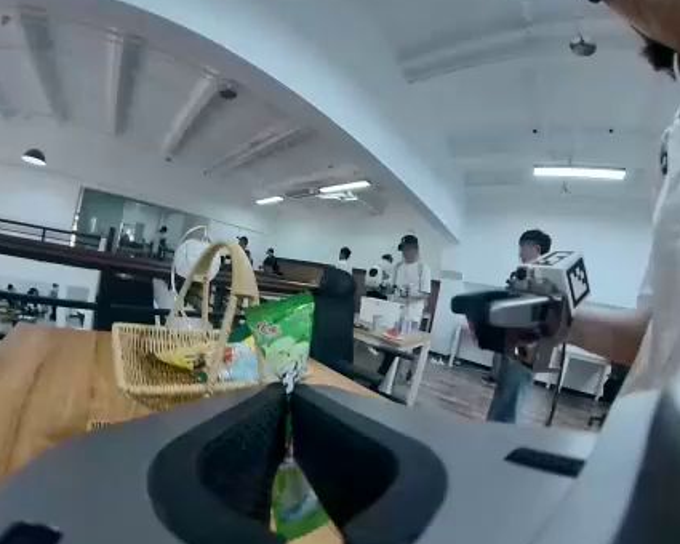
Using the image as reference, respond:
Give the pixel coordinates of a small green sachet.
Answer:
(293, 500)

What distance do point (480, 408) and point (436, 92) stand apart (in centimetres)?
369.2

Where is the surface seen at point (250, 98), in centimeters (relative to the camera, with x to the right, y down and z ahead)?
(-117.9, -254.9, 287.6)

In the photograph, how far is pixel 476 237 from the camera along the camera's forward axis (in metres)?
4.27

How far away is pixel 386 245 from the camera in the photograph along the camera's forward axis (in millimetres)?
5085

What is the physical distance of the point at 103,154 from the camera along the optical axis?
10.657 feet

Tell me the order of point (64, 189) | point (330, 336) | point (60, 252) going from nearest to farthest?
point (60, 252) → point (330, 336) → point (64, 189)

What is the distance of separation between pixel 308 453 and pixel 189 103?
15.320 feet

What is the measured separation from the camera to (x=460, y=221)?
4152 mm

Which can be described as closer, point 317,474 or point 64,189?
point 317,474

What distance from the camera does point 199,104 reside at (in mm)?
2809

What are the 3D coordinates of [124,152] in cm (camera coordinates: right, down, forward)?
(-454.1, -268.3, 357.6)

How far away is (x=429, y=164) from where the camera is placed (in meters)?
2.95

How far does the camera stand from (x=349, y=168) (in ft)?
14.22

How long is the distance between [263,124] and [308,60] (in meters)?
2.61

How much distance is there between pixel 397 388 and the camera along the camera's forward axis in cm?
275.6

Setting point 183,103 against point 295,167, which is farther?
point 295,167

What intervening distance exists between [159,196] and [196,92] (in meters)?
2.77
